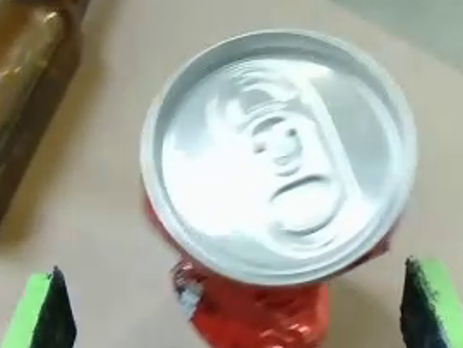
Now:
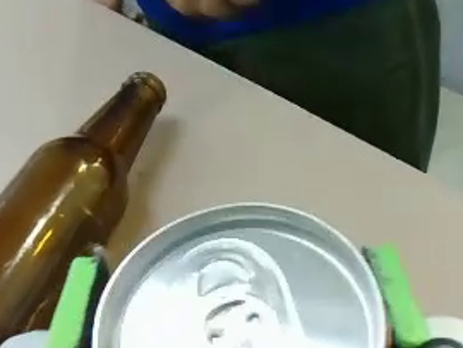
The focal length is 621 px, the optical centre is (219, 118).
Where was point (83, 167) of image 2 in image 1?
[37, 18]
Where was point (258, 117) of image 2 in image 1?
out of view
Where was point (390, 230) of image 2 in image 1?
hidden
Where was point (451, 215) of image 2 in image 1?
[401, 64]
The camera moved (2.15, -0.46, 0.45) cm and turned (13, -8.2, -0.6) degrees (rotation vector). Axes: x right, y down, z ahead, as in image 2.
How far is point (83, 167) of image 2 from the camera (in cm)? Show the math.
Match in image 1: (37, 18)
Lens distortion: too large to triangulate
Depth by eye ≈ 28.5 cm
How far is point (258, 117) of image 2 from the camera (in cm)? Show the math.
Match in image 1: out of view, so can't triangulate
Depth by eye ≈ 36.0 cm
